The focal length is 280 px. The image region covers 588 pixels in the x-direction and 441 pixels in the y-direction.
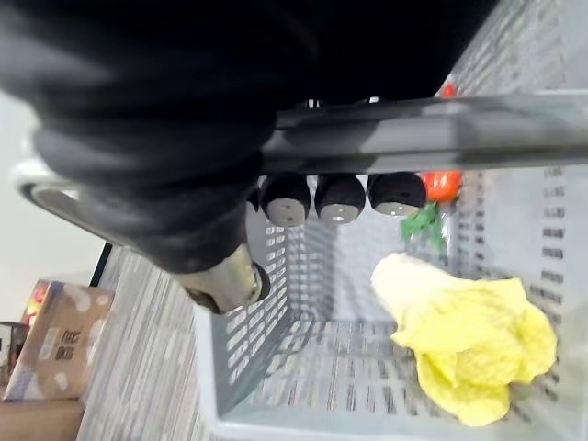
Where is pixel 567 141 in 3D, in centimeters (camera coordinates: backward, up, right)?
(-6.6, 2.2, 6.8)

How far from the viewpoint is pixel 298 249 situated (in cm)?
37.1

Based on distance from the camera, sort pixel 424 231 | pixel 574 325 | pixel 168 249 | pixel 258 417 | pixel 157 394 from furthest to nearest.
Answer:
pixel 157 394 → pixel 424 231 → pixel 258 417 → pixel 574 325 → pixel 168 249

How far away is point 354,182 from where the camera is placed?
0.093m

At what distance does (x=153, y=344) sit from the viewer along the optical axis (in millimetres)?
1111

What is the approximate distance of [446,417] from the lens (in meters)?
0.195

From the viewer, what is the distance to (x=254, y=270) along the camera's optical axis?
0.328ft

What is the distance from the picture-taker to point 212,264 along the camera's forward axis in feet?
0.247

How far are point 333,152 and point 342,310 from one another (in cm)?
32.3

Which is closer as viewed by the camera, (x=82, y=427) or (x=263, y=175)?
(x=263, y=175)

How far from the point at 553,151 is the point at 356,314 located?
32.2 cm

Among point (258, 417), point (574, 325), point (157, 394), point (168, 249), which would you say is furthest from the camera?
point (157, 394)

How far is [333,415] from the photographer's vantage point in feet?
0.705

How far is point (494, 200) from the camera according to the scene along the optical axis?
24.1 centimetres

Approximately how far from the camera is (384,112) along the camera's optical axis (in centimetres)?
7.2

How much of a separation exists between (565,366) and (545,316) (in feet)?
0.099

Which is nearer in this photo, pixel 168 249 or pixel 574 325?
pixel 168 249

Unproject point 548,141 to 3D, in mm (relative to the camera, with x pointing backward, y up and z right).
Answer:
(-67, 22, 64)

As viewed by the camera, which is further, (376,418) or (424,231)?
(424,231)

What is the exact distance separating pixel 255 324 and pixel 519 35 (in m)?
0.331

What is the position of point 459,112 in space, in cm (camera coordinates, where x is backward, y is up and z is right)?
(-6.8, 2.9, 4.3)

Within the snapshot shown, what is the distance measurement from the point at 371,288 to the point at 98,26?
36.4 cm

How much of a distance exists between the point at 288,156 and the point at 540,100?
0.205ft
